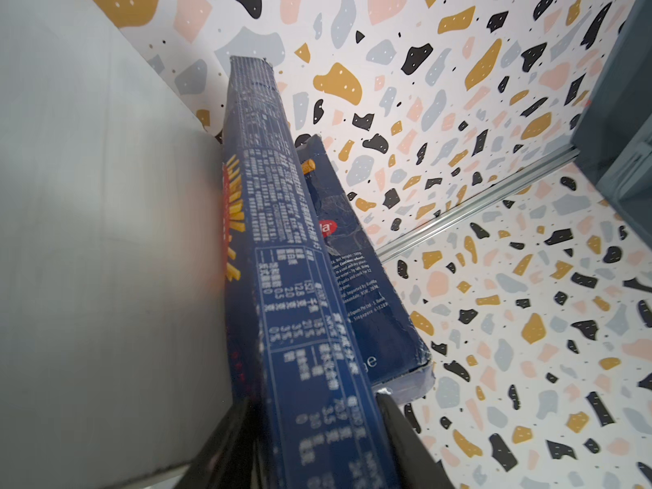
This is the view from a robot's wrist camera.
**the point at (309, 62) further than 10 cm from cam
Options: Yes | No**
Yes

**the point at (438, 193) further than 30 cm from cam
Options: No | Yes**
Yes

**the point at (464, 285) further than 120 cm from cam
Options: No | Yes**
No

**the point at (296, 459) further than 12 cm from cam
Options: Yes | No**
No

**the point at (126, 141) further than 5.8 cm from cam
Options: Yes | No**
Yes

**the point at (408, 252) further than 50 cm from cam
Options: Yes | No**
Yes

